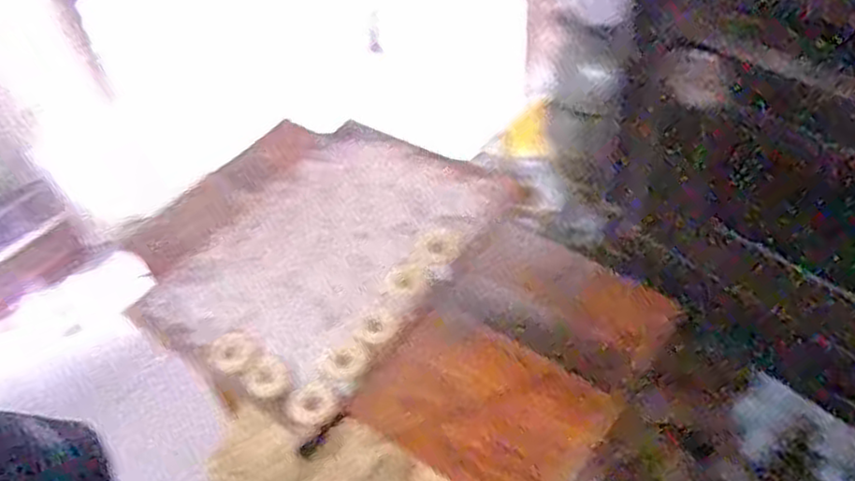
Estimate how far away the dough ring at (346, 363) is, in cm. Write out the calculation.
Endpoints: (321, 359), (367, 359)
True span ≈ 7.3 cm
Span in the image = 367 − 321 = 46 px
Focal length ≈ 750 px
Distance from the camera = focal length × true span ÷ span in the image = 750 × 7.3 ÷ 46 = 119.0 cm
